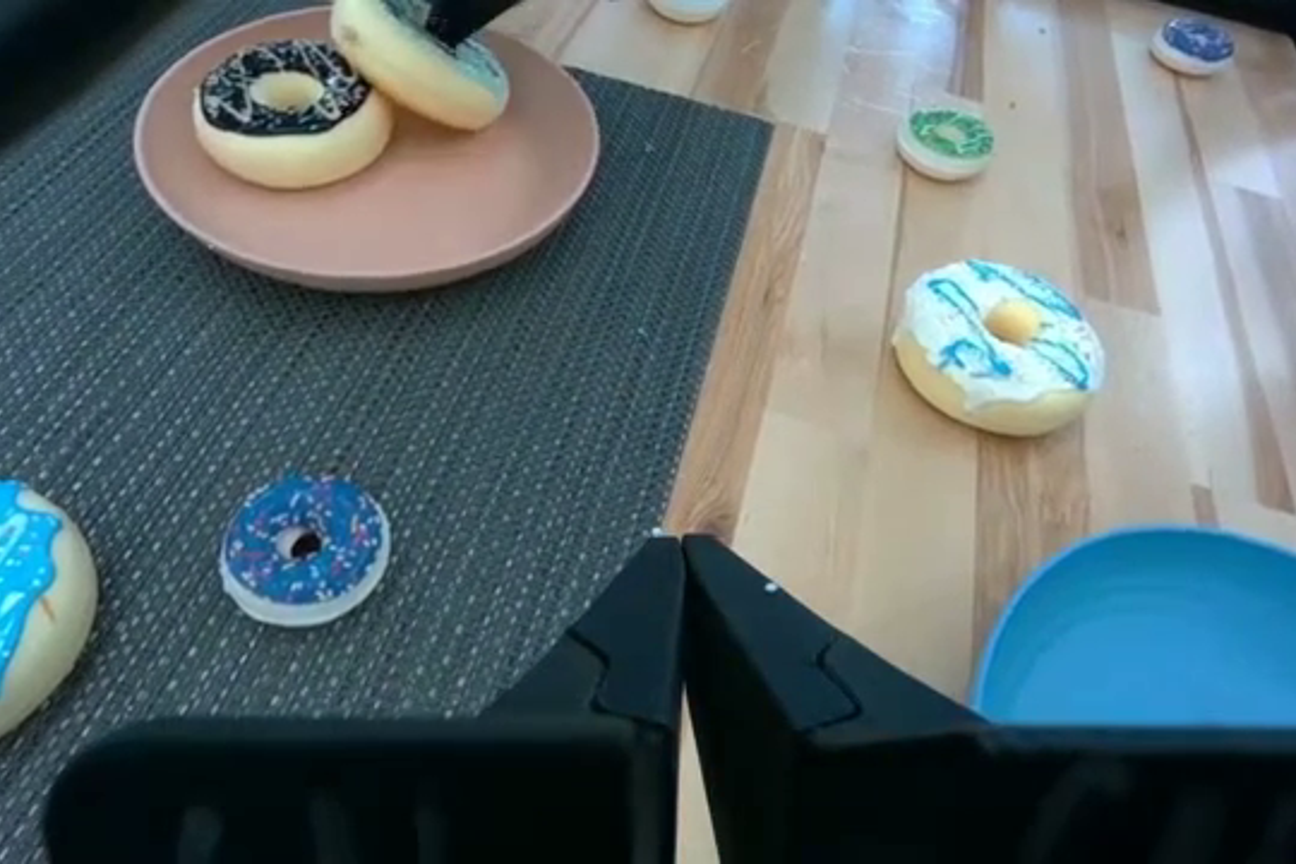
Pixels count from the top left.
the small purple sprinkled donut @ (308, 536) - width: 1.9 in
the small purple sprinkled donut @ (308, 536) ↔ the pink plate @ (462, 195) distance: 7.0 in
